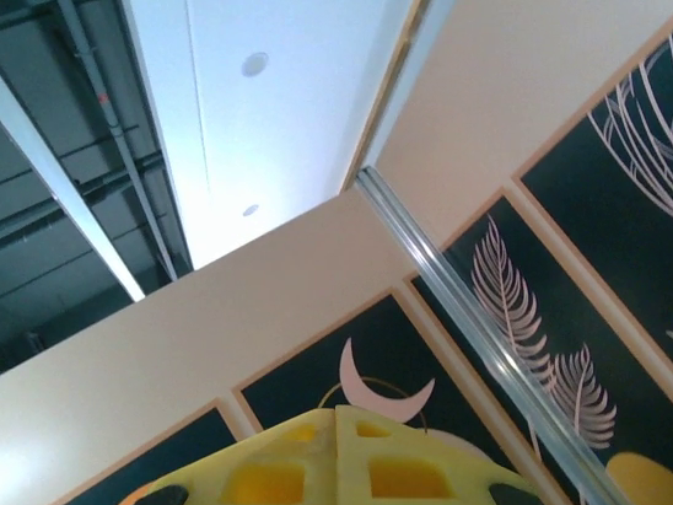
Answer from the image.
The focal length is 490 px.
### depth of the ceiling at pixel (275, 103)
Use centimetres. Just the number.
260.2

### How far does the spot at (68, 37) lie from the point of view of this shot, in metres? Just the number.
2.488

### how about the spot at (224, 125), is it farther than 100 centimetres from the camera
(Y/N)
Y

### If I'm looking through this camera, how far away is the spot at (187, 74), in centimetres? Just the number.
201.2

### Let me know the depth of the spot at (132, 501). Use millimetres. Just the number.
664

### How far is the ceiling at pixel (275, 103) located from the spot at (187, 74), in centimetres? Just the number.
66.3

